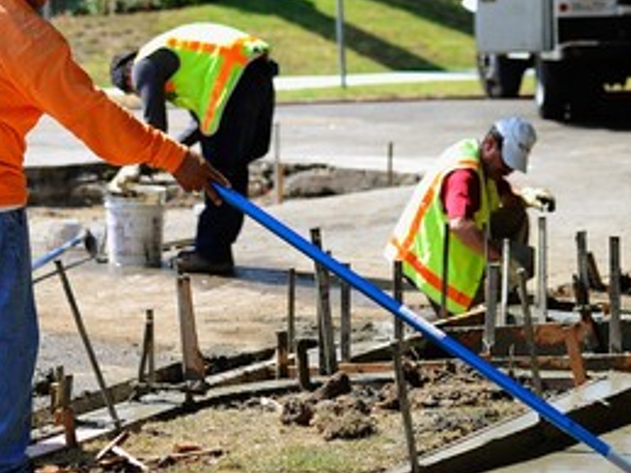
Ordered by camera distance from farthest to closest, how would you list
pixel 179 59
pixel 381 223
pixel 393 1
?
1. pixel 393 1
2. pixel 381 223
3. pixel 179 59

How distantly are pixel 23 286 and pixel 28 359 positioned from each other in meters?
0.23

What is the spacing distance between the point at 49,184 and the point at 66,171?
24 centimetres

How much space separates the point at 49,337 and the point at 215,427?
3180 millimetres

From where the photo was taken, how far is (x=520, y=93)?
40223mm

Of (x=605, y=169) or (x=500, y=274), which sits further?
(x=605, y=169)

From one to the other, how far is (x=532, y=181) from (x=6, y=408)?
14875 millimetres

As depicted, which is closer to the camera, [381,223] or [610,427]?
[610,427]

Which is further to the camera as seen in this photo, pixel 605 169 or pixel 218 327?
pixel 605 169

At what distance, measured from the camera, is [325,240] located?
69.9 feet

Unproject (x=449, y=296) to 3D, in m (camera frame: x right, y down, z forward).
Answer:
(0.60, 0.27, 16.20)

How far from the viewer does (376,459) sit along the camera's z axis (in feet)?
40.4

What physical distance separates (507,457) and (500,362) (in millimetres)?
2594

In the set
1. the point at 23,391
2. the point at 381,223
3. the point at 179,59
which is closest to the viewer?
the point at 23,391

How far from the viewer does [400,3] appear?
179 feet

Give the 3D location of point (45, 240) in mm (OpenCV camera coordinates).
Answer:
(-1655, 23, 22053)

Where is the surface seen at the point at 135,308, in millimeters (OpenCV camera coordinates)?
(-891, 355, 17817)

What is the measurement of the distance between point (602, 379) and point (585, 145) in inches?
628

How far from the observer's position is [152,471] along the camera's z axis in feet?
39.9

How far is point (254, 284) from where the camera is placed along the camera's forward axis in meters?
19.2

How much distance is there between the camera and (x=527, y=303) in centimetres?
1363

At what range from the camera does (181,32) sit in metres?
19.0

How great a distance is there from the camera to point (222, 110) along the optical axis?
1876 cm
